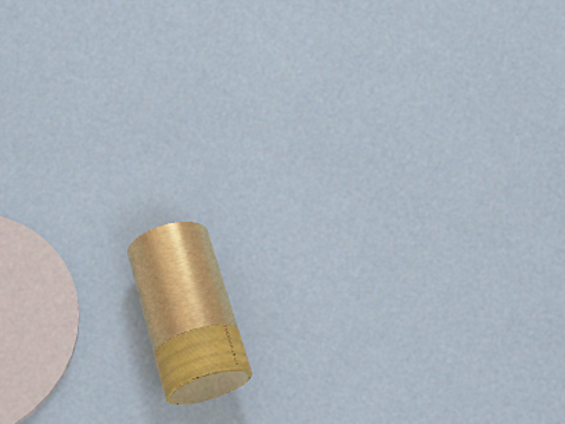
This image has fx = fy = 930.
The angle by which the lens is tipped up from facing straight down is 29°.
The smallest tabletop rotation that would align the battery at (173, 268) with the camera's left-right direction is 72°.
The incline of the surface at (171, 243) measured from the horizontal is 3°.
